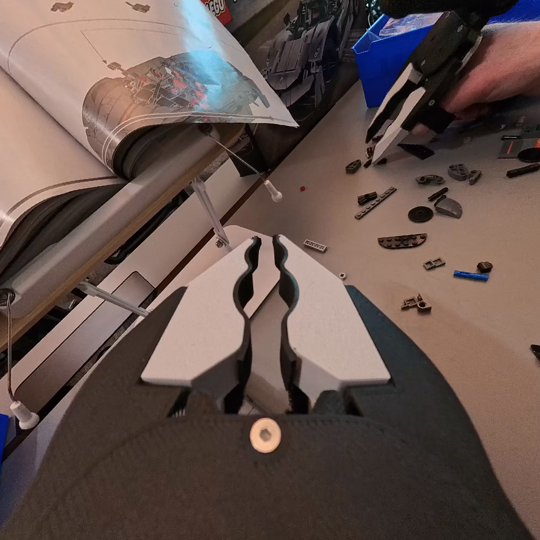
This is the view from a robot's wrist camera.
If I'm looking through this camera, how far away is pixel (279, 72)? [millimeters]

413 millimeters.

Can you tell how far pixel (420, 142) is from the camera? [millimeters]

346 millimeters.

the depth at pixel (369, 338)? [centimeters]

7.4 centimeters.

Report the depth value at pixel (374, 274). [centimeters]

26.3 centimeters.

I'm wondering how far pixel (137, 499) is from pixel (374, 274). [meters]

0.260 meters.

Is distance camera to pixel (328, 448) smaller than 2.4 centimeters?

No.

